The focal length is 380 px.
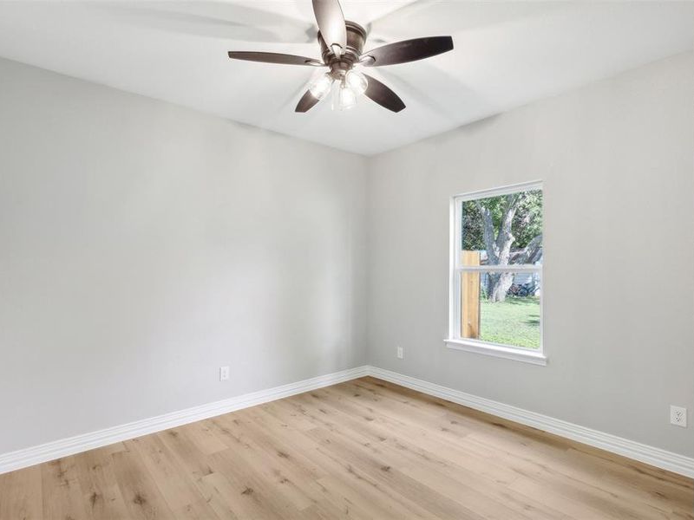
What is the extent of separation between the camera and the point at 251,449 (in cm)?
264

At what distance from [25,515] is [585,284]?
12.3ft

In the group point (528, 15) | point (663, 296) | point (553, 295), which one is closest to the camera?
point (528, 15)

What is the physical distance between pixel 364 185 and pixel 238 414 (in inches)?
112

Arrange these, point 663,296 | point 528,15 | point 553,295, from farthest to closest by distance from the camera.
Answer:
1. point 553,295
2. point 663,296
3. point 528,15

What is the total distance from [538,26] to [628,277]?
1.73 metres

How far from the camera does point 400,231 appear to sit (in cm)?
418

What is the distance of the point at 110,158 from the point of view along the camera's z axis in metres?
2.75

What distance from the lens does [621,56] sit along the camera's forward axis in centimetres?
246

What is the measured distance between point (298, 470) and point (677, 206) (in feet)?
9.56

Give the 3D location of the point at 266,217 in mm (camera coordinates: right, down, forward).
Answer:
(-785, -418, 3647)

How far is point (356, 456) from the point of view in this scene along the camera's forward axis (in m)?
2.58

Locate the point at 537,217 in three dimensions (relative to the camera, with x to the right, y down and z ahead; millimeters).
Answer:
(1571, -348, 3187)

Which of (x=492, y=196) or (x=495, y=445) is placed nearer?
(x=495, y=445)

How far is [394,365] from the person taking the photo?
13.8ft

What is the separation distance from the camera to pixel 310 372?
13.0 feet

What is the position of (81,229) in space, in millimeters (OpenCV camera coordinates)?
(-1886, -219, 2618)

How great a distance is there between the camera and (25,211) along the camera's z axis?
2413mm

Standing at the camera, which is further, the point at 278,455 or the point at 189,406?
the point at 189,406

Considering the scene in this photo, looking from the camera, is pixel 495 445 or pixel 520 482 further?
pixel 495 445

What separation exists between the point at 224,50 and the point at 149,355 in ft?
7.48

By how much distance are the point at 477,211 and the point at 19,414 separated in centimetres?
389

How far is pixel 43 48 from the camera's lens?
7.42 ft
